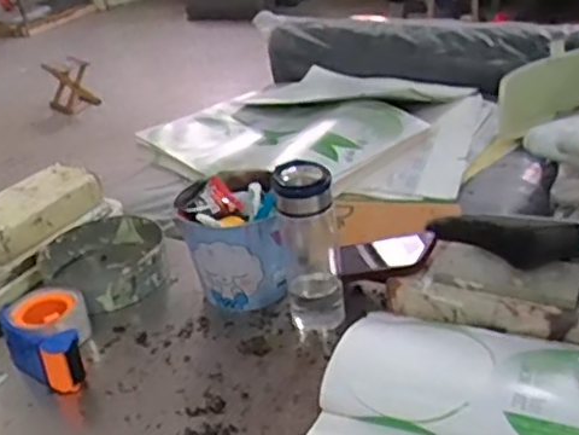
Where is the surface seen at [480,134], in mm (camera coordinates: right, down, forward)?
(343, -148, 1261)

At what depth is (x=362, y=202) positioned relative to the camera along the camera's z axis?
41.90 inches

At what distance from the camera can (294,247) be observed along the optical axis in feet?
2.885

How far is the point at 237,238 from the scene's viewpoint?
845mm

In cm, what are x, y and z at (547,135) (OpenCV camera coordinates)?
(36.0, -11.4, 98.2)

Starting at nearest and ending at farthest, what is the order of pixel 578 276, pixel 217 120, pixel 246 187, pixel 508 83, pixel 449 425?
1. pixel 449 425
2. pixel 578 276
3. pixel 246 187
4. pixel 508 83
5. pixel 217 120

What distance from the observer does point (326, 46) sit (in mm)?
1653

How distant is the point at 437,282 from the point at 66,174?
59.6 centimetres

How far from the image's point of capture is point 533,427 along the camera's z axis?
650 mm

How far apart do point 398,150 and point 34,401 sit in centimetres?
68.9

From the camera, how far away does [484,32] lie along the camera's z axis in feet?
4.877

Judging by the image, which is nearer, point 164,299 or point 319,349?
point 319,349

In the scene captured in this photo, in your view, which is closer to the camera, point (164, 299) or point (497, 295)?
point (497, 295)

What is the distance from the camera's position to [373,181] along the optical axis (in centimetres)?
112.8

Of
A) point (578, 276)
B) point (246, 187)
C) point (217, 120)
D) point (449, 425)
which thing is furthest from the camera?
point (217, 120)

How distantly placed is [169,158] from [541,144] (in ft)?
2.234

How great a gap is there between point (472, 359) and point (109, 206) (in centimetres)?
63.9

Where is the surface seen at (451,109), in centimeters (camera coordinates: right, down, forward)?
(30.4, -20.2, 131.7)

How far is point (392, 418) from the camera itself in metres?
0.700

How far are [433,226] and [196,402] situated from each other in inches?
15.00

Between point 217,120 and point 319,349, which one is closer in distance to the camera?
point 319,349

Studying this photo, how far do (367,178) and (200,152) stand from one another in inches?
13.82

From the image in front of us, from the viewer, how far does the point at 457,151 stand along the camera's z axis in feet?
3.965
